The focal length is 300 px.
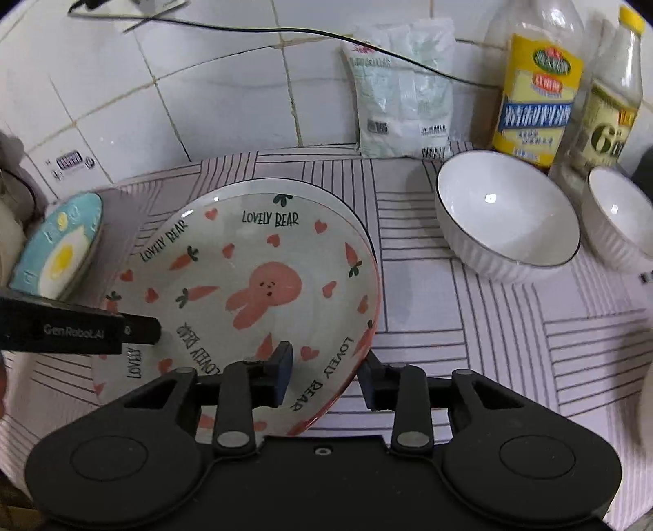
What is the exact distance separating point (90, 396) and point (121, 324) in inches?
5.45

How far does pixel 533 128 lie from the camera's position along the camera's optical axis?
0.216m

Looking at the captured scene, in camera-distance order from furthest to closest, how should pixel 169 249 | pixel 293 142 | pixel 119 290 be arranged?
1. pixel 293 142
2. pixel 169 249
3. pixel 119 290

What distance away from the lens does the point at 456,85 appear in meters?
0.256

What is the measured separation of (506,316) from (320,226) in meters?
0.151

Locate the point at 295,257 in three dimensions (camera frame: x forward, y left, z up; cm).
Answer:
(20.0, 2.0, 1.7)

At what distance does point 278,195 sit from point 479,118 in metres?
0.255

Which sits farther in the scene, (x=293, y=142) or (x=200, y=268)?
(x=293, y=142)

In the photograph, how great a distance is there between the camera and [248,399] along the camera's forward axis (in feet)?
0.242

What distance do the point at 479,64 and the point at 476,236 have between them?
194 mm

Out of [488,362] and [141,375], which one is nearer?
[141,375]

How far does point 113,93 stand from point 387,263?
0.372m

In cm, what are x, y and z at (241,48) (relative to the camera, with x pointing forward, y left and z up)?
(23.3, 8.5, 23.6)

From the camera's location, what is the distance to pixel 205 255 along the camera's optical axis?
0.693 ft

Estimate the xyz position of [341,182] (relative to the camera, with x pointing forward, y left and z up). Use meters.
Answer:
(0.292, -0.016, 0.100)

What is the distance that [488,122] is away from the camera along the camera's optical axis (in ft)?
0.919

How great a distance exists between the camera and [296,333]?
17.3 cm

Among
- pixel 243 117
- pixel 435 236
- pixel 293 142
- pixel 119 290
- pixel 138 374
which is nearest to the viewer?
pixel 138 374

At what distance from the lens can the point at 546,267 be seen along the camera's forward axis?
0.153m

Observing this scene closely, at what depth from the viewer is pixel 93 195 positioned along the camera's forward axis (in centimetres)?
30.2

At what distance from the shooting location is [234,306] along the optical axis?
0.629 feet

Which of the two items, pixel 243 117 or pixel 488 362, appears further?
pixel 243 117
